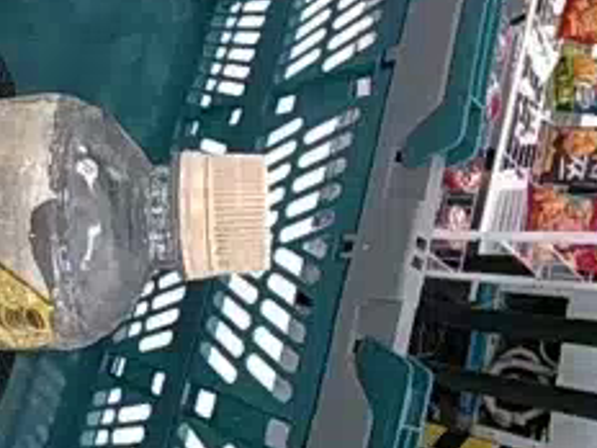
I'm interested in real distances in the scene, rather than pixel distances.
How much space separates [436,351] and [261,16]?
6.142ft

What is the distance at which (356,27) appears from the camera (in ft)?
0.988

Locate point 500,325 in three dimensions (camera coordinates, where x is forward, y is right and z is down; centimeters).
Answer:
(124.3, 41.9, 21.5)

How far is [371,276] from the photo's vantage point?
23.5cm

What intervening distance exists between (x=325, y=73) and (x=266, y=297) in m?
0.124

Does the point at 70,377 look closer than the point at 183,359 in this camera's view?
No

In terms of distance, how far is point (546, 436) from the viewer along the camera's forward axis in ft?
6.160

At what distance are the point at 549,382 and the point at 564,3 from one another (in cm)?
121.2

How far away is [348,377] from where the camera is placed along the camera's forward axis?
226 millimetres

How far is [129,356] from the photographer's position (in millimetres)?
343

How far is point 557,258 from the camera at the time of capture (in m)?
1.161

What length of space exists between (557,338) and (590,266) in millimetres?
153

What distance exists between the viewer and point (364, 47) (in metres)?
0.293

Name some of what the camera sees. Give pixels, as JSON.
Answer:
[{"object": "pale ridged cap", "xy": [225, 214]}]

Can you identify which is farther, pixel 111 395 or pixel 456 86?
pixel 111 395

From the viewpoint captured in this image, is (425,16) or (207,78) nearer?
(425,16)

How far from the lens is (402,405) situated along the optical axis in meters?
0.208

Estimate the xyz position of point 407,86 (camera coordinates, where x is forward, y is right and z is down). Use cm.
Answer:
(25.8, 4.7, -6.1)
